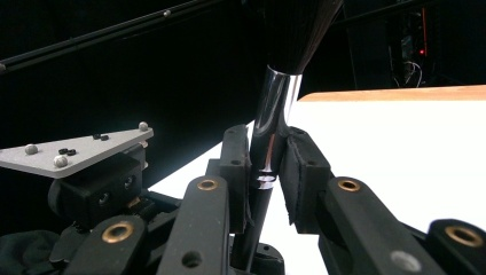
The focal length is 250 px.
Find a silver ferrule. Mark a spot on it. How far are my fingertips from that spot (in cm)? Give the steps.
Where the fingertips would meet: pixel (262, 152), depth ≈ 11.2 cm
Silver ferrule: pixel (282, 83), depth ≈ 8.2 cm
Forward = object depth − fingertip depth = 8.2 − 11.2 = -3.0 cm
Right of the fingertips ≈ 0.4 cm
Down from the fingertips ≈ -2.4 cm
Total distance = √(forward² + right² + down²) = √((-3.0)² + 0.4² + (-2.4)²) = 3.9 cm
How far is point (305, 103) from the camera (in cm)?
55.5
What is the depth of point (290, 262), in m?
0.221
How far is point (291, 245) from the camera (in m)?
0.237
